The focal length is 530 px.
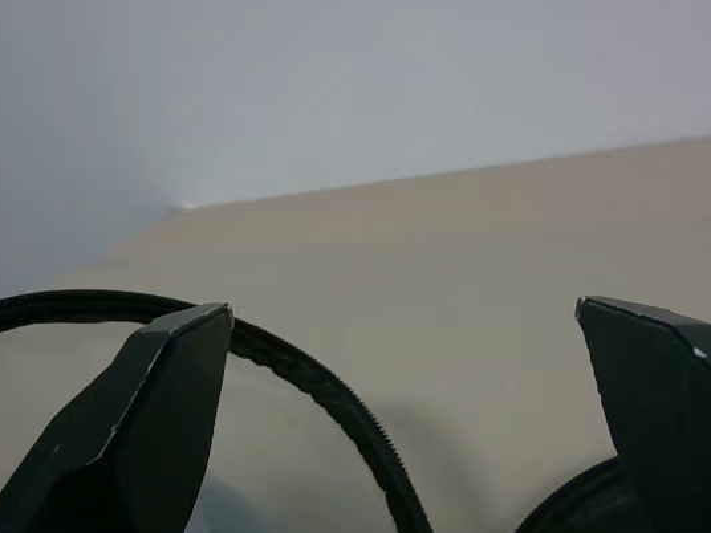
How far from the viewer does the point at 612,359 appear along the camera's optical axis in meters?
0.09

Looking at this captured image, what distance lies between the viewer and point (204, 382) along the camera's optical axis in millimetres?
85

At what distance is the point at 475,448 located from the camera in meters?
0.20

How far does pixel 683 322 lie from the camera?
0.08 metres

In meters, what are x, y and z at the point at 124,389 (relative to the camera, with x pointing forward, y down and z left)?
(0.064, 0.015, 0.029)

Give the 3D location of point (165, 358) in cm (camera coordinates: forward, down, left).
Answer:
(7.1, 1.3, 2.6)

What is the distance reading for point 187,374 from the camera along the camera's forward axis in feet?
0.25

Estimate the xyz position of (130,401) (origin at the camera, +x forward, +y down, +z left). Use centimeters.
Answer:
(6.2, 1.6, 2.7)

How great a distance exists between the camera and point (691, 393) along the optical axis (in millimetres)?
70

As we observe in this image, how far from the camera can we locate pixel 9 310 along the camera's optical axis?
0.14 m

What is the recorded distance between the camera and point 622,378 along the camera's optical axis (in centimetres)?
8.6

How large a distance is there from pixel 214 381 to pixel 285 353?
0.190ft

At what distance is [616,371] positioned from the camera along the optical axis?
0.09m
